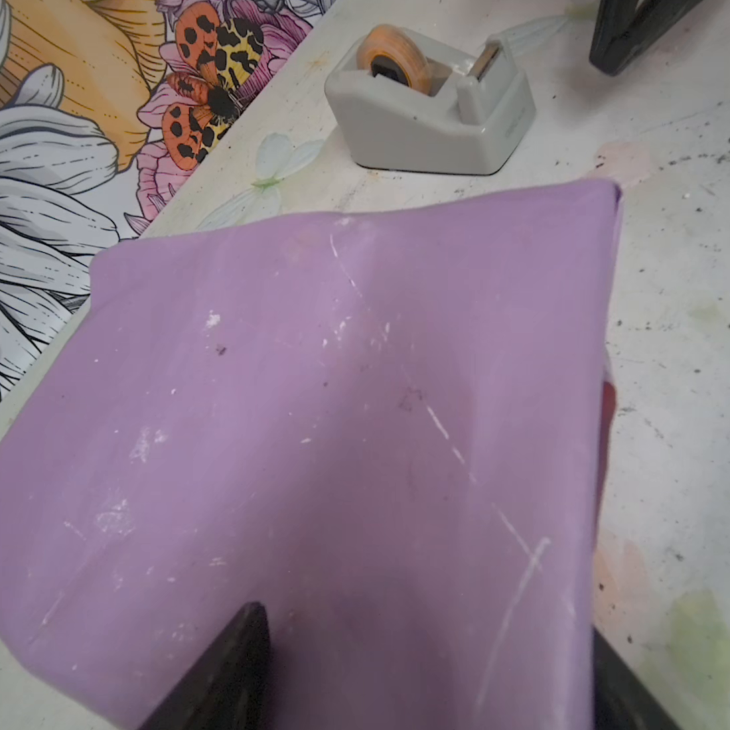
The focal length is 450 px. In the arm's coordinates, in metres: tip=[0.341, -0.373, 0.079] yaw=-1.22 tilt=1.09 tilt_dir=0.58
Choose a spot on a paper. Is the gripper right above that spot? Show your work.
Paper: pixel (341, 406)
Going straight down, the gripper lands at: (407, 634)
Offset right in the image ≈ -0.012 m
Offset up in the image ≈ 0.047 m
Image right, in the arm's axes = (cos(yaw), sin(yaw)) = (cos(-1.22), sin(-1.22)) = (0.344, -0.939)
Image up, in the arm's axes = (-sin(yaw), cos(yaw)) = (0.939, 0.344)
Move = offset right · image right + offset up · image up = -0.012 · (0.344, -0.939) + 0.047 · (0.939, 0.344) = (0.040, 0.027) m
New position = tip + move = (0.341, -0.373) + (0.040, 0.027) = (0.381, -0.346) m
Length of the move = √(0.040² + 0.027²) = 0.048 m
Lined up (within 0.02 m)? 0.048 ≥ 0.02, so no
